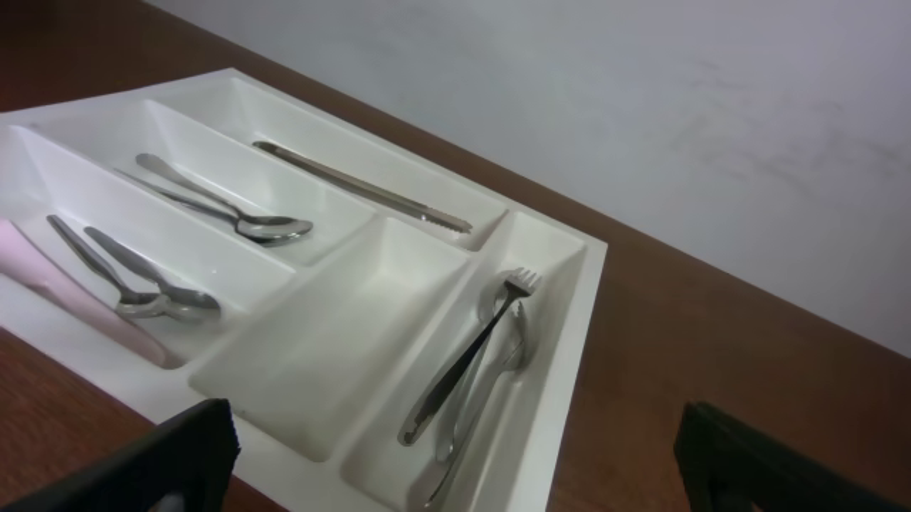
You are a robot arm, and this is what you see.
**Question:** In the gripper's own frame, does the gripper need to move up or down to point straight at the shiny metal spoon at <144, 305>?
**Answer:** down

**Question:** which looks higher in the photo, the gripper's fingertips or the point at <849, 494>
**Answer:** the gripper's fingertips

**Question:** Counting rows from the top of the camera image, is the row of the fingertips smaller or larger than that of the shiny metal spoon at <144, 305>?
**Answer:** larger

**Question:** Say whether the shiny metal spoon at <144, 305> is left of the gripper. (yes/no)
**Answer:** yes

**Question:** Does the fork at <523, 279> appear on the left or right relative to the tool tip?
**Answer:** right

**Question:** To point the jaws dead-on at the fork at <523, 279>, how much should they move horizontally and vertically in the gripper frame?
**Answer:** 61 millimeters to the right, 119 millimeters down

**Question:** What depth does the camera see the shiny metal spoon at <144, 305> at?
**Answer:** about 285 millimeters

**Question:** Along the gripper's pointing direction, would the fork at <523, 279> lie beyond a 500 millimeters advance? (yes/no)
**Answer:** no

